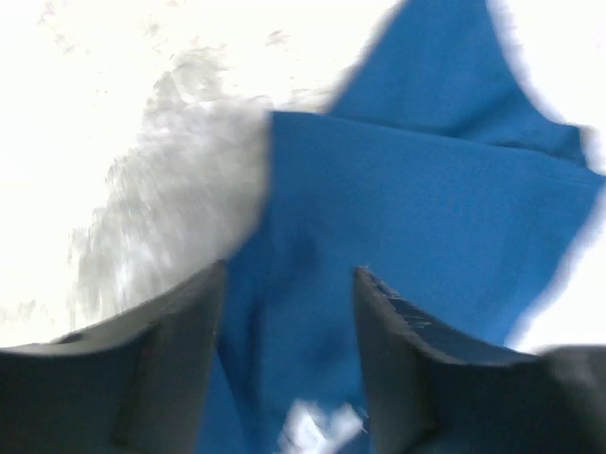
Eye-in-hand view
3D distance between the spot at pixel (568,421) and the spot at pixel (285,131): 16.7 cm.
the spot at pixel (395,189) ↔ the spot at pixel (62,207) distance: 16.0 cm.
range to the spot at pixel (285,131): 18.3 cm.
the spot at pixel (373,106) observed depth: 20.9 cm.
farther from viewpoint the spot at pixel (226,435) vs the spot at pixel (568,421): The spot at pixel (226,435).
range to the spot at pixel (395,189): 20.2 cm.
the spot at pixel (62,207) camera distance: 15.7 cm.
